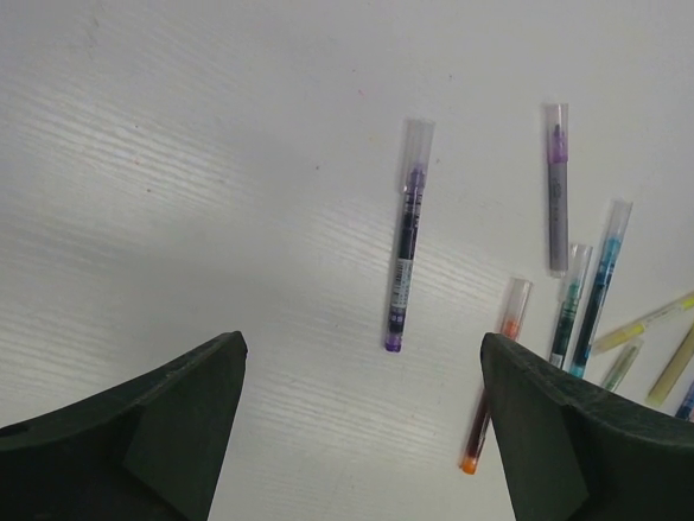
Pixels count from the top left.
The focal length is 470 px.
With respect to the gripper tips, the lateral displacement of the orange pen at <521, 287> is 10.5 cm right.
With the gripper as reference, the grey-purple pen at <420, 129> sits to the right.
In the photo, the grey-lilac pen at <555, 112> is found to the right of the gripper.
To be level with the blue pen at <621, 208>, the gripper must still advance 18.8 cm.
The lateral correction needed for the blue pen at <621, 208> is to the right.
